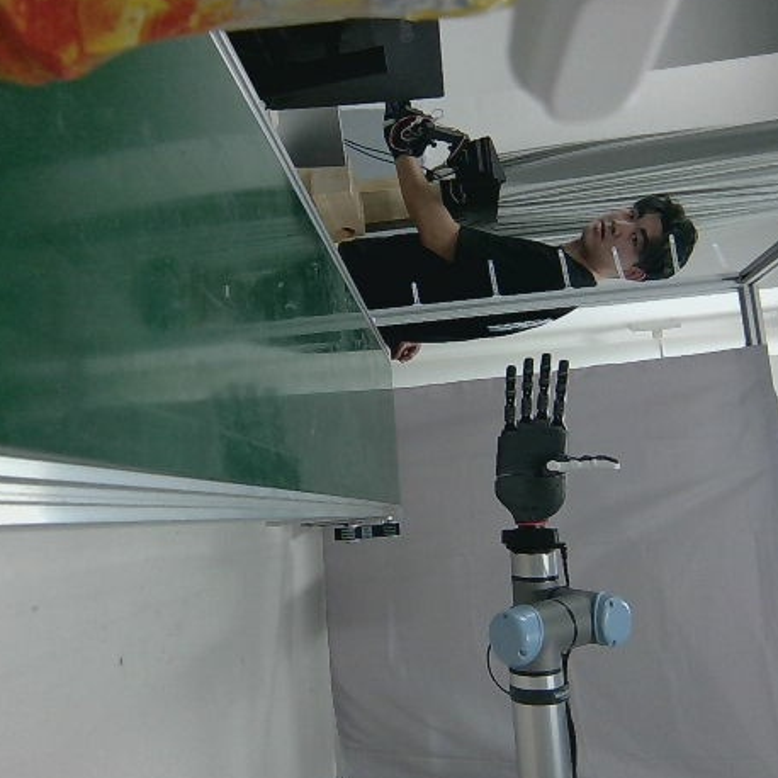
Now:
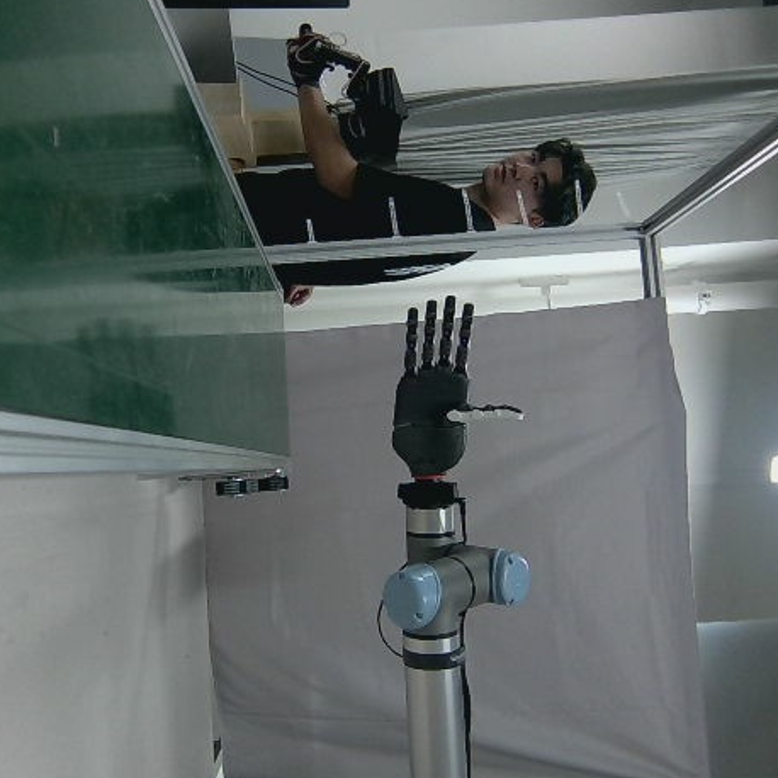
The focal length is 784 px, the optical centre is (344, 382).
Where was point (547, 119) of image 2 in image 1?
[650, 169]
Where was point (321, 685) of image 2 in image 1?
[436, 723]
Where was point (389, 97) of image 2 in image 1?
[487, 163]
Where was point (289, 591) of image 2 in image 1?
[404, 632]
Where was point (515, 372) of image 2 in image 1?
[617, 421]
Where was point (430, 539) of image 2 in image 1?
[534, 583]
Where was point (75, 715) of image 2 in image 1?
[218, 730]
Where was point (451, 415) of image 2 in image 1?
[550, 465]
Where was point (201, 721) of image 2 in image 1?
[324, 752]
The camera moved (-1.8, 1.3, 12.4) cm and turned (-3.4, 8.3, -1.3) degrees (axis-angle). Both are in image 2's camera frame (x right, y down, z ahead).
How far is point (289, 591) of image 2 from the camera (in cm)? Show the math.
Same point in image 1: (404, 632)
Lens distortion: small
Corrected for the turn = (404, 632) rotated by (3.4, -8.3, 1.3) degrees = (285, 582)
Parallax in y = 582 − 591 = -9 px, too small to triangulate
Depth ≈ 153.8 cm
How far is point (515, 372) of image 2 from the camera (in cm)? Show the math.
Same point in image 1: (617, 421)
Lens distortion: small
Corrected for the turn = (617, 421) rotated by (3.4, -8.3, 1.3) degrees = (494, 378)
Parallax in x = 494 − 515 = -21 px
Pixels from centre = 494 − 344 = 150 px
Depth = (focal length × move right − pixels from centre × move ahead) ÷ parallax = (784 × (-1.8) − 150 × 12.4) ÷ (-21) = (-1411.2 − 1860) ÷ (-21) = -3271.2 ÷ (-21) = 155.8 cm
